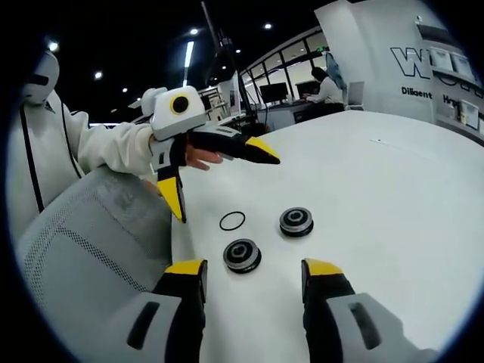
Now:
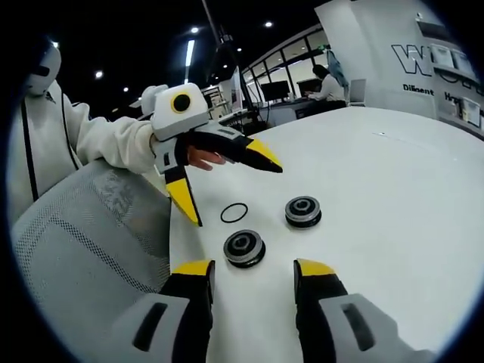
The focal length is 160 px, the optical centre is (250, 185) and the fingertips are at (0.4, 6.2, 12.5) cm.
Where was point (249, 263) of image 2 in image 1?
[246, 269]
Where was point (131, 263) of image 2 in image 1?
[132, 266]
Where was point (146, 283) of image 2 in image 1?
[146, 286]
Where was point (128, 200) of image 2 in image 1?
[130, 206]
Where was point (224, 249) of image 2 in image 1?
[224, 257]
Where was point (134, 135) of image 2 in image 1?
[134, 138]
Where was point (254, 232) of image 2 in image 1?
[251, 241]
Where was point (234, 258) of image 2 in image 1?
[232, 265]
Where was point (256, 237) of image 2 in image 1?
[253, 246]
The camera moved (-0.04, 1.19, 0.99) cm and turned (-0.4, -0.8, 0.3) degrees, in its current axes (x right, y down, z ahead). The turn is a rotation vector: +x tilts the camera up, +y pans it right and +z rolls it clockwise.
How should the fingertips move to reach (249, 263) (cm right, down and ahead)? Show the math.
In image 1: (246, 269)
Lens distortion: small
With the camera's turn undone = (246, 269) rotated by (0.4, 0.8, -0.3) degrees = (249, 268)
Shift in y = 268 - 263 = 5 px, too small to triangulate
Depth by eye ≈ 14.2 cm
Right of the camera ≈ -0.1 cm
Down from the camera ≈ 7.5 cm
From the fingertips = (right, down, depth) - fingertips = (-0.1, 7.5, 14.2) - (0.4, 6.2, 12.5) = (-0.5, 1.3, 1.7) cm
Between the fingers? no
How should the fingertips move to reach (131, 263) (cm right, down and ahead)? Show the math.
In image 1: (132, 266)
Lens distortion: too large to triangulate
Depth by eye ≈ 14.4 cm
Right of the camera ≈ -15.2 cm
Down from the camera ≈ 10.0 cm
From the fingertips = (right, down, depth) - fingertips = (-15.2, 10.0, 14.4) - (0.4, 6.2, 12.5) = (-15.6, 3.8, 1.9) cm
Between the fingers? no
